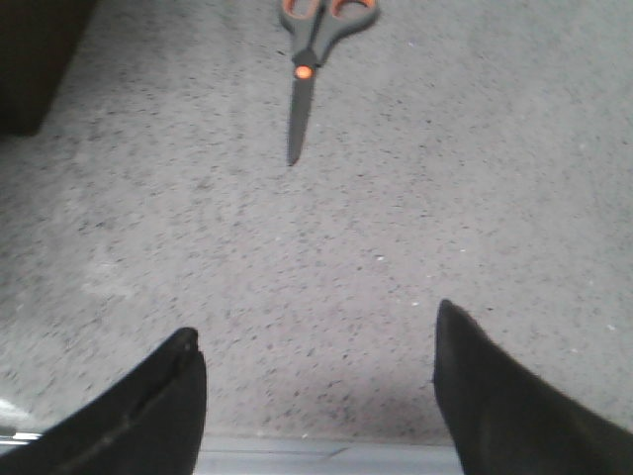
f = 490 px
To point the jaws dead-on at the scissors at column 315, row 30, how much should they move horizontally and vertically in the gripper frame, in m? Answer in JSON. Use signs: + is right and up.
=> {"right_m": -0.004, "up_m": 0.080}
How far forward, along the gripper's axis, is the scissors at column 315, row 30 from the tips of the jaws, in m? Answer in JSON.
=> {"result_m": 0.317}
